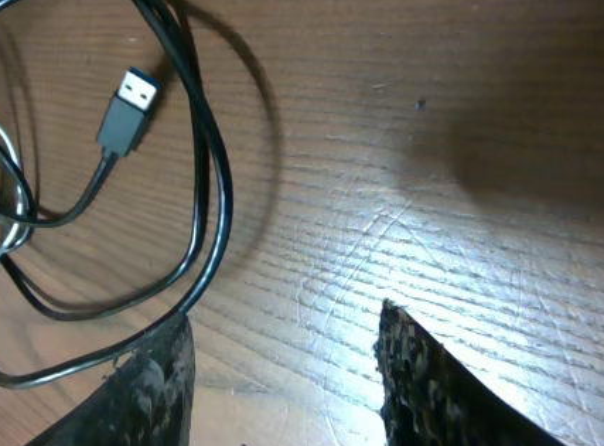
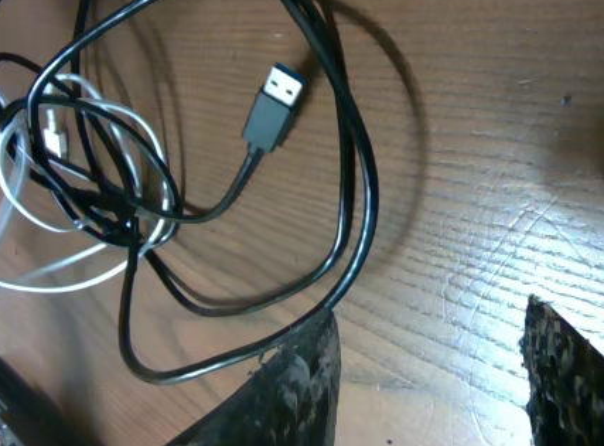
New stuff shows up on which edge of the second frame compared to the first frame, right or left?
left
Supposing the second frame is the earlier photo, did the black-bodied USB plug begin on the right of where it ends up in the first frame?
yes
